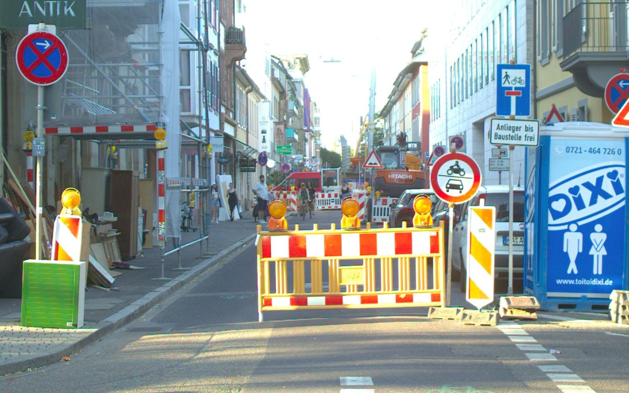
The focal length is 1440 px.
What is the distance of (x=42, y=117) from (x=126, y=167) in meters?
5.70

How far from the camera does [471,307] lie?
18.1 metres

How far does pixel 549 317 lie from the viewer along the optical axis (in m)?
16.8

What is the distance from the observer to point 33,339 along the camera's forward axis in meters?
14.2

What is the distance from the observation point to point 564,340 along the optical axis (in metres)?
14.6

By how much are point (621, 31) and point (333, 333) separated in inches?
788

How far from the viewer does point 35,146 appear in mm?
23369

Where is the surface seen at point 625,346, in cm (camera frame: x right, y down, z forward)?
(304, 146, 1416)

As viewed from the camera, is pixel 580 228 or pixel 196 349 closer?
pixel 196 349

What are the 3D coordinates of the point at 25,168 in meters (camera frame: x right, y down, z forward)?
(-4.43, -0.42, 21.96)

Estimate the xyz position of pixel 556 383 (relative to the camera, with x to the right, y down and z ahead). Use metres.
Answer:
(1.91, 1.46, 11.40)

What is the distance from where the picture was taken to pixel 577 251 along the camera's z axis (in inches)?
686

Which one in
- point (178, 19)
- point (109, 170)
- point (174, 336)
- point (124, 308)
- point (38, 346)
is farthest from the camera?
point (109, 170)

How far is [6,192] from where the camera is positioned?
2089cm

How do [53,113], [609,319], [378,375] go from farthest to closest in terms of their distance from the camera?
[53,113]
[609,319]
[378,375]

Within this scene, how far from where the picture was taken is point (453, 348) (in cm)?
1374

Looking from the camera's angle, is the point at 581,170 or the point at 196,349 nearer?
the point at 196,349

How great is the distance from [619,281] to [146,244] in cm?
1324

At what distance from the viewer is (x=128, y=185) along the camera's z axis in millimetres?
28076

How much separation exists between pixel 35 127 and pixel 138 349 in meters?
10.4

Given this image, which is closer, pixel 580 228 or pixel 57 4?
pixel 580 228

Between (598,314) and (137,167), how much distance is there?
1817 cm

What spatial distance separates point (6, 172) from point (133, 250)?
24.0 ft
